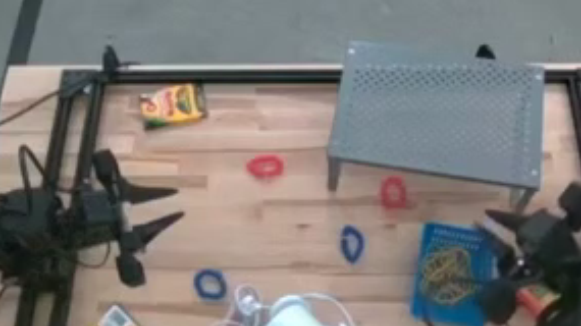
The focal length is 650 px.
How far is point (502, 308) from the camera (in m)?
0.729
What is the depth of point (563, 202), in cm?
74.6
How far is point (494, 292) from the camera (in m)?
0.722
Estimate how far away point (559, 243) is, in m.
0.692
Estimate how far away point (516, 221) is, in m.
0.775
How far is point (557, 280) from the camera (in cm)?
70.2
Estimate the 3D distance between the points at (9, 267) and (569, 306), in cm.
72.6
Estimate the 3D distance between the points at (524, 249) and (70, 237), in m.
0.570
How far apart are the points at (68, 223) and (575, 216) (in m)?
0.634
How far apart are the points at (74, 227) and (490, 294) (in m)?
0.532
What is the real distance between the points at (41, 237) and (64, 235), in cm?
4.2
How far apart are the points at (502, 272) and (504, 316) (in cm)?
5.1
